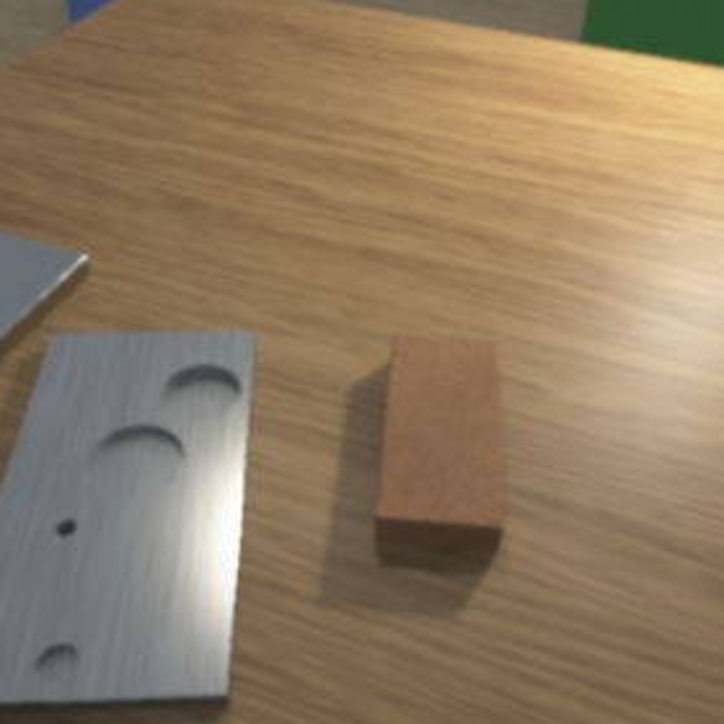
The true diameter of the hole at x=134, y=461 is 1.9 inches.
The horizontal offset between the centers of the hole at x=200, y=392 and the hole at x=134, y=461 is 2.1 inches.
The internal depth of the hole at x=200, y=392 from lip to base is 0.3 inches.
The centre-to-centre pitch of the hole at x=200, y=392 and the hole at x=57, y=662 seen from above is 6.1 inches.
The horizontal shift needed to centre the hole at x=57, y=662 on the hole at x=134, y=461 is 4.1 inches.
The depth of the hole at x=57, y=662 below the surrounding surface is 0.2 inches.
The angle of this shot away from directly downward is 46°.
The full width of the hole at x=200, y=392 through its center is 1.7 inches.
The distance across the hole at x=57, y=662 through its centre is 0.6 inches.
